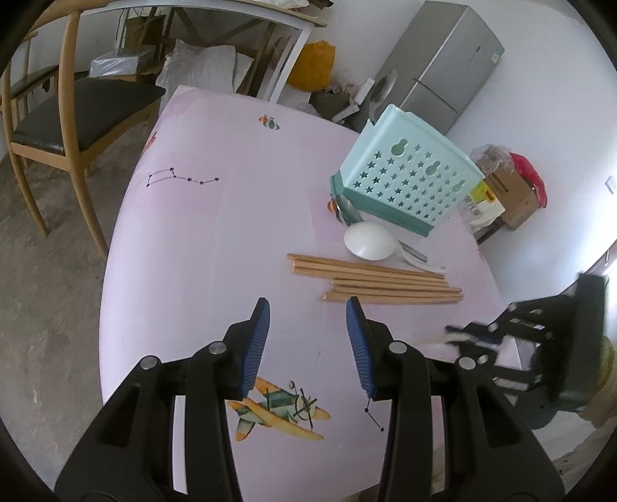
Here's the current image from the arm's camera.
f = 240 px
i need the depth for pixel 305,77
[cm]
135.5
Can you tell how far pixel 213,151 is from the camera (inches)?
10.4
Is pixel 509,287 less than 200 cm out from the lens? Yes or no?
yes
